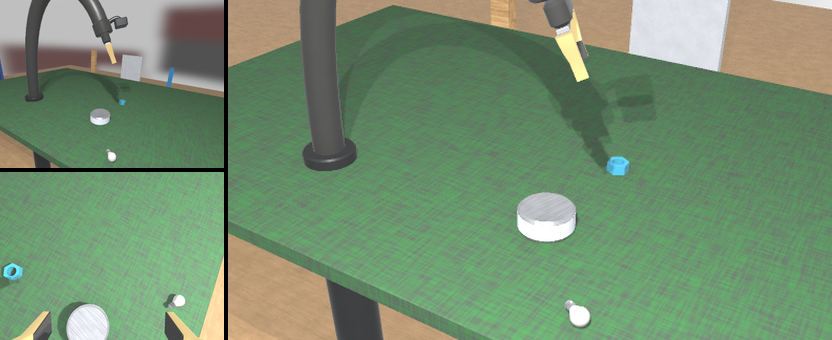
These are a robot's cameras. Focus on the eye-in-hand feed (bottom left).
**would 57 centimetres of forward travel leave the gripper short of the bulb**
no

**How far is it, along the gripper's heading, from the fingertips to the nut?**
24.4 centimetres

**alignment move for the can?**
3.8 centimetres to the left and 12.0 centimetres down

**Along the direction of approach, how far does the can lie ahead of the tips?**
19.0 centimetres

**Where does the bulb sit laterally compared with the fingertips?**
15.3 centimetres to the right

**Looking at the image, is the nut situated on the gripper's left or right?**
left

